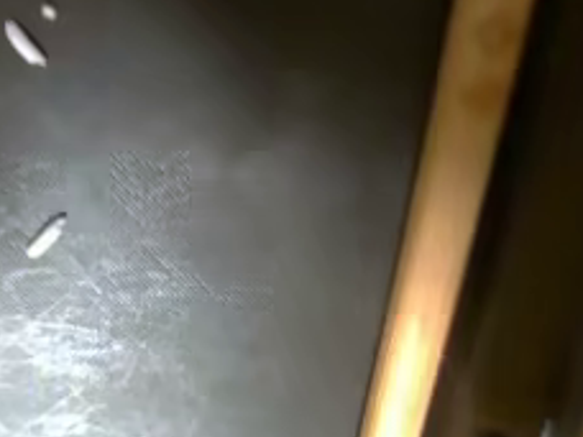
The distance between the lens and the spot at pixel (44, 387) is 12 centimetres.
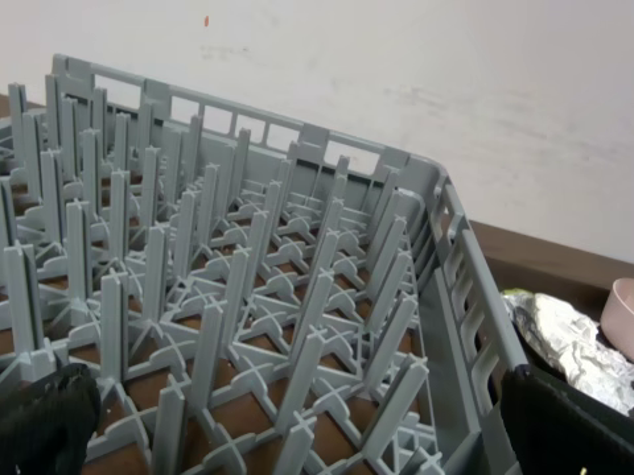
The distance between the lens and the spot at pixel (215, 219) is 42 centimetres.
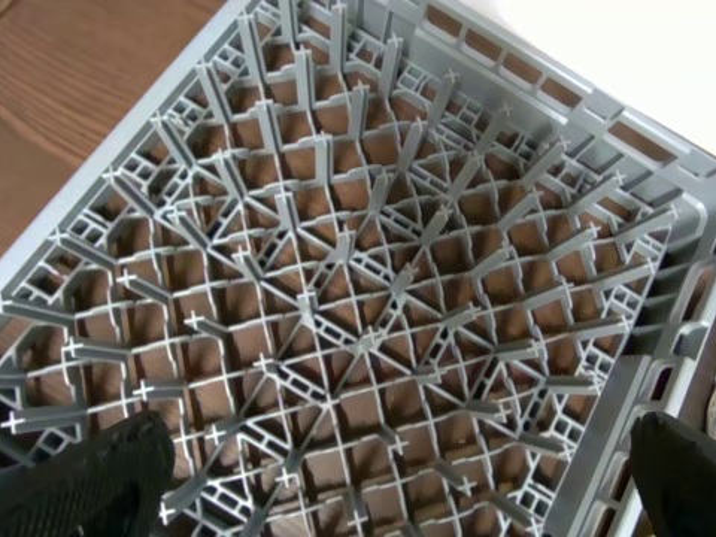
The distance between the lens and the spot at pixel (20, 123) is 45 centimetres.
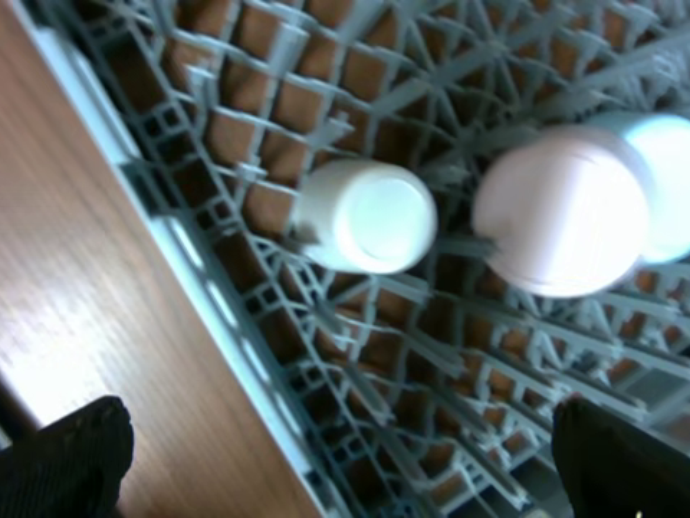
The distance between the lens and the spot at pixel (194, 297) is 24 centimetres.
